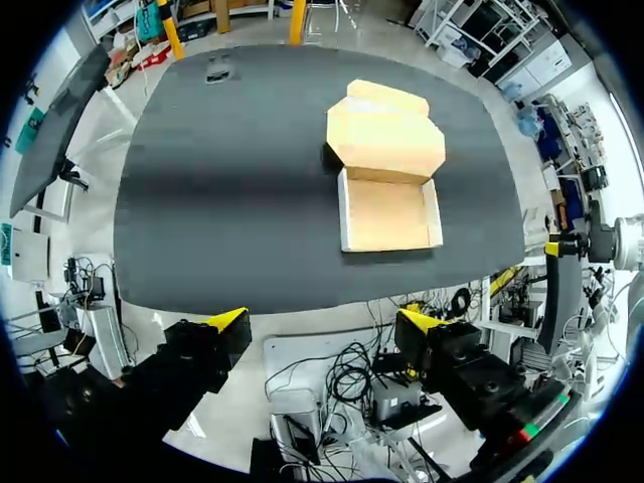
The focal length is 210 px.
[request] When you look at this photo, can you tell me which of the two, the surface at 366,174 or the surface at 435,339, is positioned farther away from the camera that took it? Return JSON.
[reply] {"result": "surface at 366,174"}
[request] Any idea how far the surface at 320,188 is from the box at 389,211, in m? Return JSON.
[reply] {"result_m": 0.141}
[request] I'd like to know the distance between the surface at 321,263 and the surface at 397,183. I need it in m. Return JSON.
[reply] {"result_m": 0.226}
